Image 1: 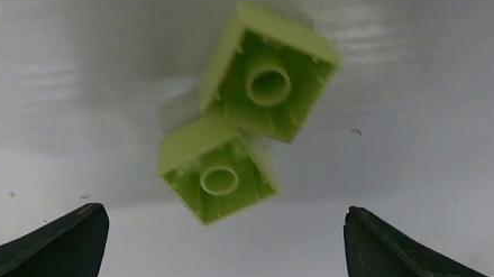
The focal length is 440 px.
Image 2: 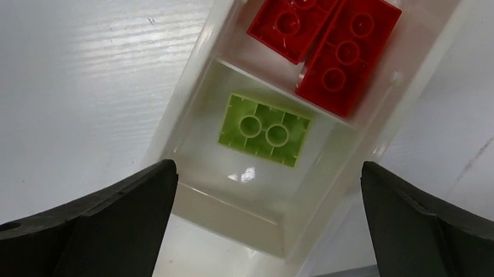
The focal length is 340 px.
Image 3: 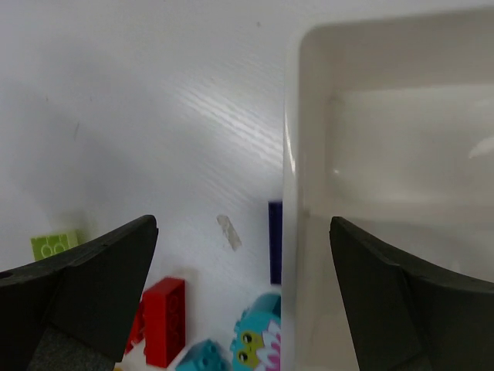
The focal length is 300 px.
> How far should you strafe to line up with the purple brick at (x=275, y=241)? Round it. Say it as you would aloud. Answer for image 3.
right two centimetres
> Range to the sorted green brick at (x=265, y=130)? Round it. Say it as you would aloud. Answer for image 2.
nineteen centimetres
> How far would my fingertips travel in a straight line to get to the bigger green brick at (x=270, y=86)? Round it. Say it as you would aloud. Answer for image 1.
five centimetres
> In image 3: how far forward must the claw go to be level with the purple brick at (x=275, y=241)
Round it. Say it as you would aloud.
three centimetres
